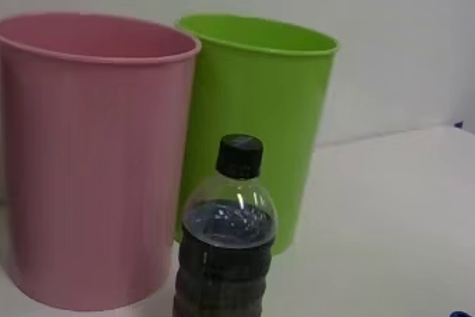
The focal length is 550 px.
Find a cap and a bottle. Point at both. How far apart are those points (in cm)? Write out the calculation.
Cap: at (233, 154), depth ≈ 36.8 cm
Bottle: at (230, 229), depth ≈ 37.5 cm
Offset in the image plane ≈ 5.0 cm
Depth offset = 37.5 - 36.8 = 0.7 cm
Distance = √(offset in the image plane² + depth offset²) = √(5.0² + 0.7²) = 5.0 cm
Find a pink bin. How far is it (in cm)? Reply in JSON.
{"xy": [94, 136], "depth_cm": 40.1}
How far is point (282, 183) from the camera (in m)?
0.55
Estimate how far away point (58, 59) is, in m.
0.37
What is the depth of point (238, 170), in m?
0.37
